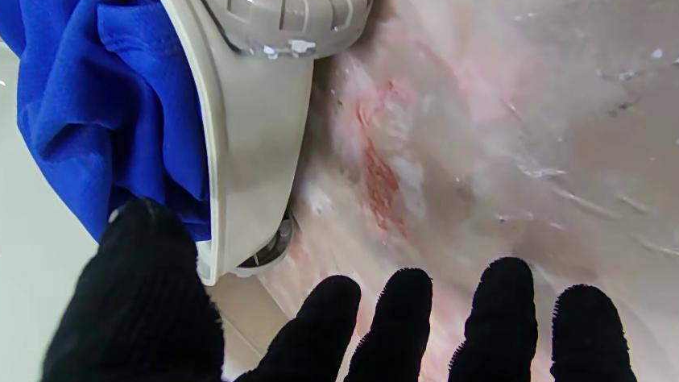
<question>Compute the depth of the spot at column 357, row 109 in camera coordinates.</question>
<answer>190 mm</answer>
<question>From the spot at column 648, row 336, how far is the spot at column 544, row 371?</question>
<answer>54 mm</answer>
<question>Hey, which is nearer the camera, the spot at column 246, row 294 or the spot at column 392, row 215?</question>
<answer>the spot at column 392, row 215</answer>
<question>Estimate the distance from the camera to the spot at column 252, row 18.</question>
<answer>127 mm</answer>
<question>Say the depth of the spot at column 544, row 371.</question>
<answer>185 mm</answer>
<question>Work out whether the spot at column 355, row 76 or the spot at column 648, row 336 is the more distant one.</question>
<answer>the spot at column 355, row 76</answer>
